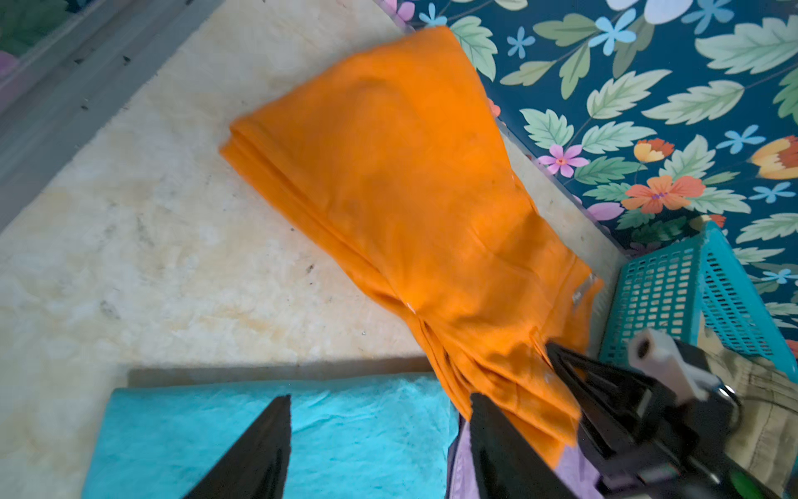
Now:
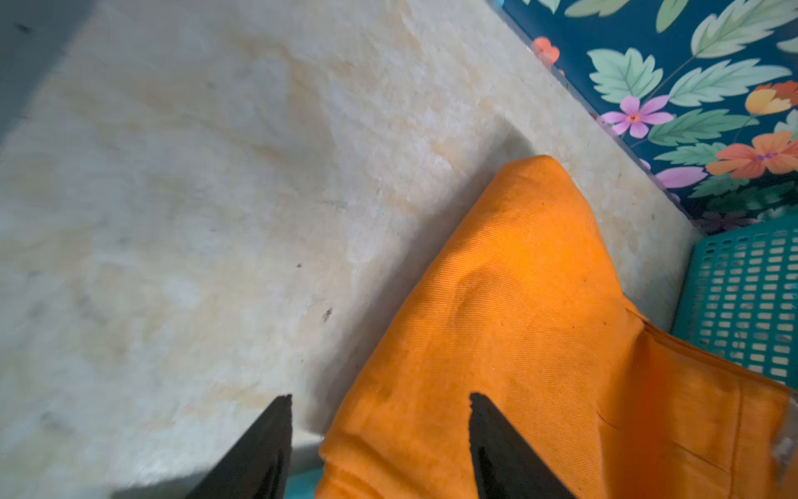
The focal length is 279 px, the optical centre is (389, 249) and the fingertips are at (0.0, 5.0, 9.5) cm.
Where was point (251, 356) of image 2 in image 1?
[250, 288]
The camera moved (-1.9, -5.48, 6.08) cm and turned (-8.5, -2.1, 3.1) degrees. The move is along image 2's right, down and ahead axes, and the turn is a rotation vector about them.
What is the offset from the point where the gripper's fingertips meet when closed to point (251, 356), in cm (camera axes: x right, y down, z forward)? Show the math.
Same point in image 1: (250, 288)
Lens distortion: small
With the camera's turn undone = (250, 288) rotated by (8.5, 2.1, -3.1) degrees = (265, 253)
Shift in y = 253 − 356 = -103 px
Pixels from centre = 253 − 249 = 4 px
Depth = (focal length × move down − pixels from centre × move ahead) / shift = (279 × (-5.48) − 4 × 6.08) / (-103) = (-1528.92 − 24.32) / (-103) = -1553.24 / (-103) = 15.1 cm
Right of the camera ≈ -7.5 cm
Down from the camera ≈ 5.4 cm
From the fingertips = (right, down, depth) − fingertips = (-7.5, 5.4, 15.1) − (0.0, 5.0, 9.5) = (-7.5, 0.4, 5.6) cm
Between the fingers? no
